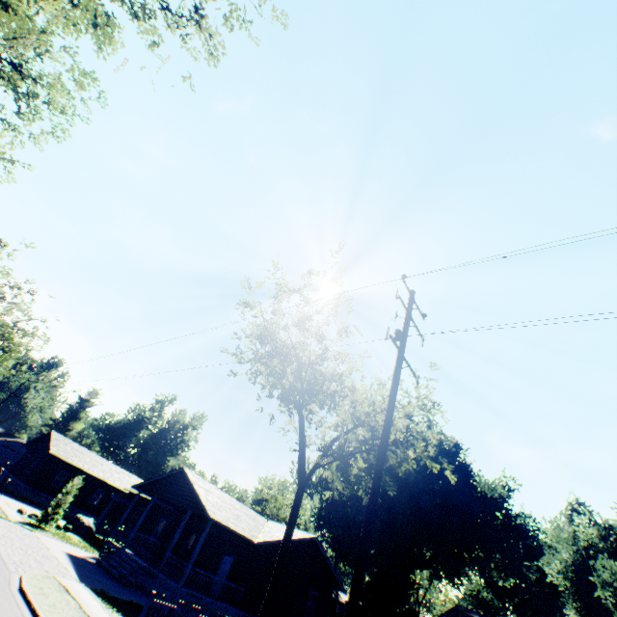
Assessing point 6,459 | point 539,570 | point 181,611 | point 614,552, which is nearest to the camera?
point 181,611

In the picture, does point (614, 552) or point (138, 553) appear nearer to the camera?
point (138, 553)

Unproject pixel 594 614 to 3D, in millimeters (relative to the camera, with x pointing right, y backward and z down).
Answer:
(32082, -34625, 34354)

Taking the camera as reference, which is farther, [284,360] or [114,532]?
[114,532]

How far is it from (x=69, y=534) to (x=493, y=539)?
44326 millimetres

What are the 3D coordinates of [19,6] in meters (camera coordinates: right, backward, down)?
(-9.69, -10.35, -10.14)

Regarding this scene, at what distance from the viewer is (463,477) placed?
39844 millimetres

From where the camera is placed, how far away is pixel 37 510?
29453 millimetres

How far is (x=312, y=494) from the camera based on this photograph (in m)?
40.7

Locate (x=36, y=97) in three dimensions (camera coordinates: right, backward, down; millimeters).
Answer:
(-14704, -16656, -11373)

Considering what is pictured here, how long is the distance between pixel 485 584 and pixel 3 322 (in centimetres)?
11471

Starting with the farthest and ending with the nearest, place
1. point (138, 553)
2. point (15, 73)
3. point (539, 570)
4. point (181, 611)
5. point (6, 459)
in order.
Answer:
1. point (6, 459)
2. point (539, 570)
3. point (138, 553)
4. point (15, 73)
5. point (181, 611)

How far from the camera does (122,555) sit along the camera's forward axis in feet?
65.3

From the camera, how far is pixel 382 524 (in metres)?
35.8

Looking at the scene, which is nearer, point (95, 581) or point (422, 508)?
point (95, 581)

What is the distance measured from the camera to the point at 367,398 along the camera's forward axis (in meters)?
22.9

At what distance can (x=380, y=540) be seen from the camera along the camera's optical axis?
113 ft

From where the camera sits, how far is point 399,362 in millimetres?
9062

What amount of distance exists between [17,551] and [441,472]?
4009cm

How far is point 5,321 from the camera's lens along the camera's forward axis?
229ft

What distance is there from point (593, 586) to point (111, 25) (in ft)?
204

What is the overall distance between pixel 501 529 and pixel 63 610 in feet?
151

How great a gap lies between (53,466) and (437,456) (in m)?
46.3
